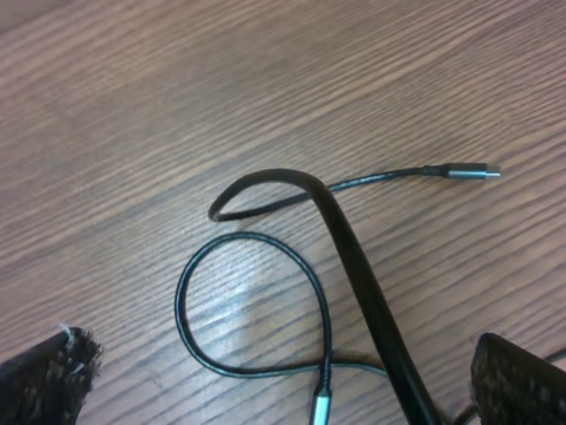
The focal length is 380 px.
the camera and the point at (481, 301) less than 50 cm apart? Yes.
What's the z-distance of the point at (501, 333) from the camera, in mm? 239
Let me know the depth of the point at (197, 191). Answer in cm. 26.1
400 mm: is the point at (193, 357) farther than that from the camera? No.
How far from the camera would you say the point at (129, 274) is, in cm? 25.4
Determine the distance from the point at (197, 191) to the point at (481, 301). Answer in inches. 7.9
